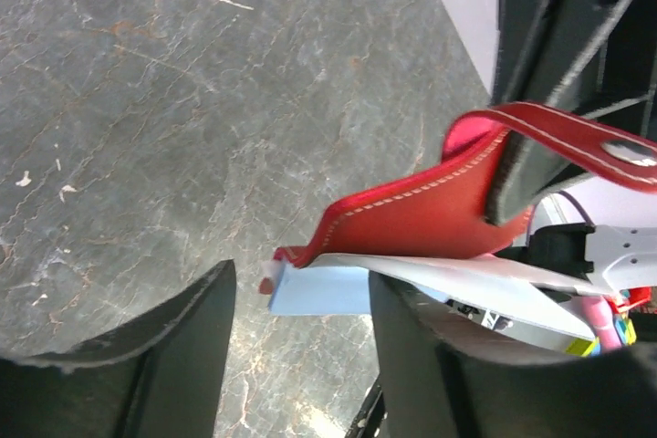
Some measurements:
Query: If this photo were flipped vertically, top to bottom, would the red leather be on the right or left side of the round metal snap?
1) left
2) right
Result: 1
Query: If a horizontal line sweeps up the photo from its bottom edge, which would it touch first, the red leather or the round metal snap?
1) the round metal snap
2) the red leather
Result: 2
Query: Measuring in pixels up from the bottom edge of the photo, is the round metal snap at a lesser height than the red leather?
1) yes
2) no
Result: 2
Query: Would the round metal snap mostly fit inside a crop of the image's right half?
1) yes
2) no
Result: 1
